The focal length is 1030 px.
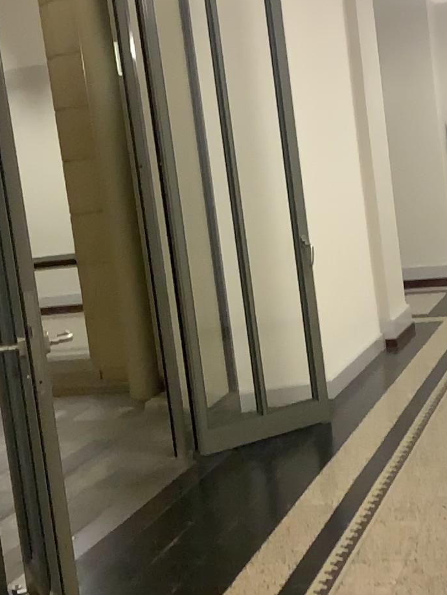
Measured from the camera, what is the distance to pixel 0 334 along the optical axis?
10.8 feet

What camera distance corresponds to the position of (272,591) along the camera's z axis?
12.0ft

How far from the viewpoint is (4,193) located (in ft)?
10.0

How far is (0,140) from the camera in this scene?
9.84 ft

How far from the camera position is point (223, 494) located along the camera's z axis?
4.72m

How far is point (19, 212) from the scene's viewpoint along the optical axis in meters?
3.15

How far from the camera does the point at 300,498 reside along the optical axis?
4.53 m

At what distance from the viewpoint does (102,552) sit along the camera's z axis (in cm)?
401

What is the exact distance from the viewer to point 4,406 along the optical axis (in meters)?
3.50
